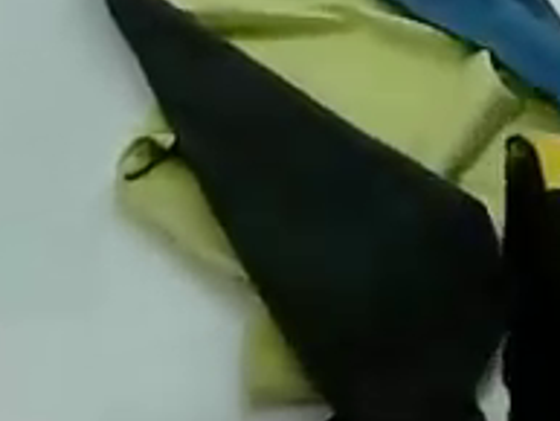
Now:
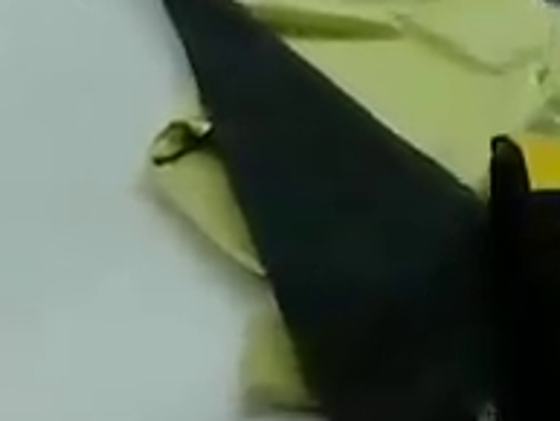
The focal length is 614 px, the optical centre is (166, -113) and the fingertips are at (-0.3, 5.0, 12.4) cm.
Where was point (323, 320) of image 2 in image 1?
[316, 318]
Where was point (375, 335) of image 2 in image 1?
[372, 328]
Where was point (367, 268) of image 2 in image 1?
[346, 262]
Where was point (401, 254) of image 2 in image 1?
[388, 248]
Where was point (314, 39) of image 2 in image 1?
[264, 39]
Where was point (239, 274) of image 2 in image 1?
[222, 279]
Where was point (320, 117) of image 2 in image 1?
[282, 119]
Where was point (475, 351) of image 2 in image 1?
[462, 331]
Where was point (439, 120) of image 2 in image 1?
[398, 110]
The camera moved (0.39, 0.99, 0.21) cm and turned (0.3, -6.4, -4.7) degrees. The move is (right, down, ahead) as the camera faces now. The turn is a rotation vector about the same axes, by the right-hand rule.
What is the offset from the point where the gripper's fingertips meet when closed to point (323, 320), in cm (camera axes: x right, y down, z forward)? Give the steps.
In image 1: (316, 318)
Lens distortion: too large to triangulate
Depth ≈ 16.3 cm
Right of the camera ≈ 5.2 cm
Down from the camera ≈ 14.5 cm
From the fingertips = (right, down, depth) - fingertips = (5.2, 14.5, 16.3) - (-0.3, 5.0, 12.4) = (5.5, 9.5, 3.9) cm
Between the fingers? no
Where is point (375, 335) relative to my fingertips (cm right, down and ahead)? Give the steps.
In image 1: (372, 328)
Lens distortion: too large to triangulate
Depth ≈ 15.2 cm
Right of the camera ≈ 6.8 cm
Down from the camera ≈ 14.6 cm
From the fingertips = (right, down, depth) - fingertips = (6.8, 14.6, 15.2) - (-0.3, 5.0, 12.4) = (7.1, 9.6, 2.8) cm
Between the fingers? no
